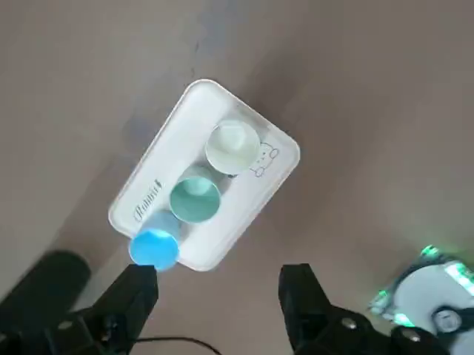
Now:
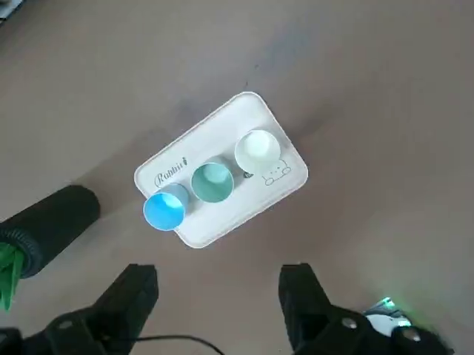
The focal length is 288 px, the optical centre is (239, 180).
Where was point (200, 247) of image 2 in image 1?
[209, 268]
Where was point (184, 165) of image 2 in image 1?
[159, 188]
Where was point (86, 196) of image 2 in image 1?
[66, 260]
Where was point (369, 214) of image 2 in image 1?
[380, 169]
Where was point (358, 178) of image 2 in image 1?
[356, 133]
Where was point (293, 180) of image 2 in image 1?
[285, 162]
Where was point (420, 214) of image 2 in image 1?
[436, 149]
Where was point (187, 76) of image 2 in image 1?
[122, 88]
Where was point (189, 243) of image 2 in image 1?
[197, 267]
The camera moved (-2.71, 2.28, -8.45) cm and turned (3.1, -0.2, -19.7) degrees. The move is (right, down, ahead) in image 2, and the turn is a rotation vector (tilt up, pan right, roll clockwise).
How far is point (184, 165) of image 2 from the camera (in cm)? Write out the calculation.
Match in image 1: (159, 188)
Lens distortion: small
Without the rotation = (159, 188) rotated by (-3.1, 0.2, 19.7) degrees = (159, 176)
Parallax in x = 159 - 184 = -25 px
Pixels from centre = 159 - 239 = -80 px
Depth = (focal length * move right - pixels from centre * move ahead) / parallax = (288 * (-2.71) - (-80) * (-8.45)) / (-25) = (-780.48 - 676) / (-25) = -1456.48 / (-25) = 58.3 cm
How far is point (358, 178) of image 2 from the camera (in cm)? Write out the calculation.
Match in image 1: (356, 133)
Lens distortion: small
Without the rotation = (356, 133) rotated by (-3.1, 0.2, 19.7) degrees = (363, 191)
Parallax in y = 191 - 178 = 13 px
Pixels from centre = 191 - 180 = 11 px
Depth = (focal length * move down - pixels from centre * move ahead) / parallax = (288 * 2.28 - 11 * (-8.45)) / 13 = (656.64 - (-92.95)) / 13 = 749.59 / 13 = 57.7 cm
